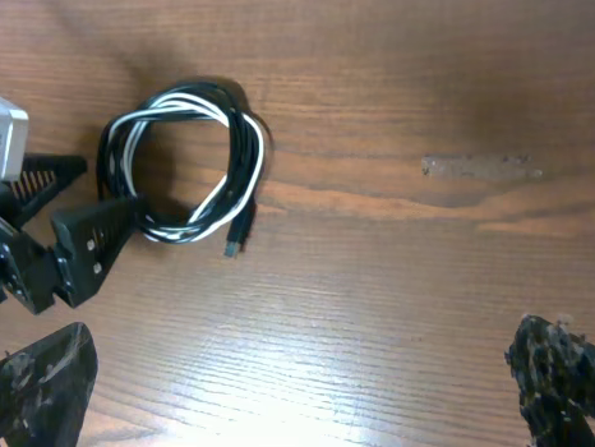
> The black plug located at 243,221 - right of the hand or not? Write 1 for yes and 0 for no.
0
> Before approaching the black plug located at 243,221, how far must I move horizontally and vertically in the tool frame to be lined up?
4.2 cm to the left and 6.8 cm down.
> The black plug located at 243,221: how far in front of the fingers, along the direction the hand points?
22.0 cm.
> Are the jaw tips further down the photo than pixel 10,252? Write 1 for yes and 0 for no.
1.
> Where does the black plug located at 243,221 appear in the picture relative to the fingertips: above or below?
Above.
